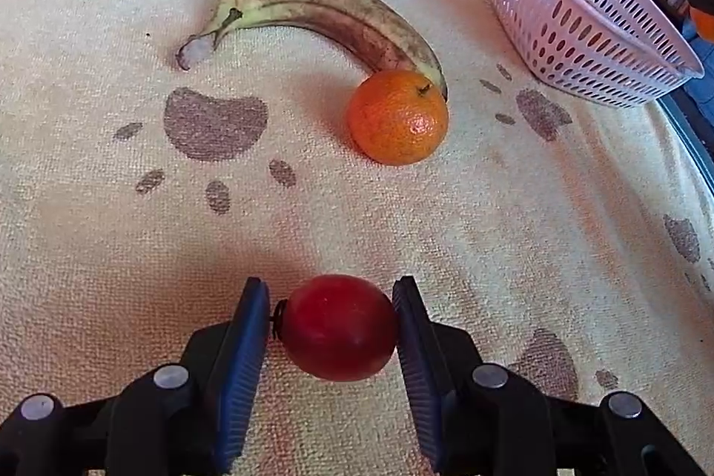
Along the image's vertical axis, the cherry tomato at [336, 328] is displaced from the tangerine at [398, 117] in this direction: down.
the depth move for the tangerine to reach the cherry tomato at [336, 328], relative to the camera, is closer
